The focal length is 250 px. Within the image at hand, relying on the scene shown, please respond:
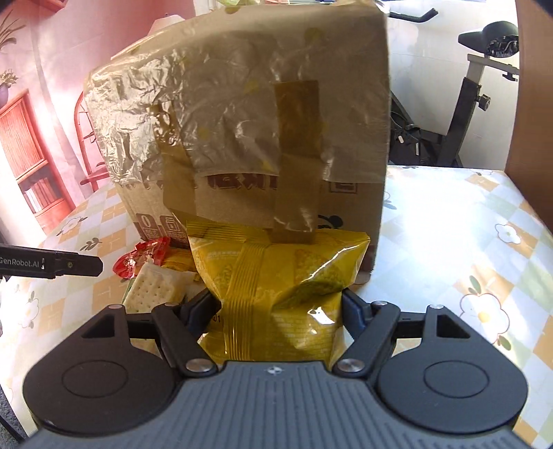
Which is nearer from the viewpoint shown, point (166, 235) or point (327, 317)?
point (327, 317)

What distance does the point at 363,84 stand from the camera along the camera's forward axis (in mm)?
129

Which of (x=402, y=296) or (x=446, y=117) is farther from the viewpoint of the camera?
(x=446, y=117)

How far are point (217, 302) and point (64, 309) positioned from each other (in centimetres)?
27.9

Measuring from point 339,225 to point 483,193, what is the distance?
0.936 ft

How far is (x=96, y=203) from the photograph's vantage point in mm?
463

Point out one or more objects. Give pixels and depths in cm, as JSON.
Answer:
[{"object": "box", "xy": [345, 204], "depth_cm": 18.5}, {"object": "big yellow snack bag", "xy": [276, 280], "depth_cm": 11.2}, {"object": "exercise bike", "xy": [463, 109], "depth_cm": 59.6}]

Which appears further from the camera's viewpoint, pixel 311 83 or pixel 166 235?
pixel 166 235

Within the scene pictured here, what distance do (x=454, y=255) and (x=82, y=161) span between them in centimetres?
104.5

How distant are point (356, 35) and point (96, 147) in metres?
0.932

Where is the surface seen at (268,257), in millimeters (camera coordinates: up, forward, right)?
(-15, 126, -3)

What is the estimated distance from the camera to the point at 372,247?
203mm

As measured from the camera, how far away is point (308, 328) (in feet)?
0.338

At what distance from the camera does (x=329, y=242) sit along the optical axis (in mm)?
137

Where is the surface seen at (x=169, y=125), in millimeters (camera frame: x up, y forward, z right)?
(82, 184, -84)

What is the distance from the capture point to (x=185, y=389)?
0.047 meters

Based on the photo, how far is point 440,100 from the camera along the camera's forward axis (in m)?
0.885

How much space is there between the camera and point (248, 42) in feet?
0.417
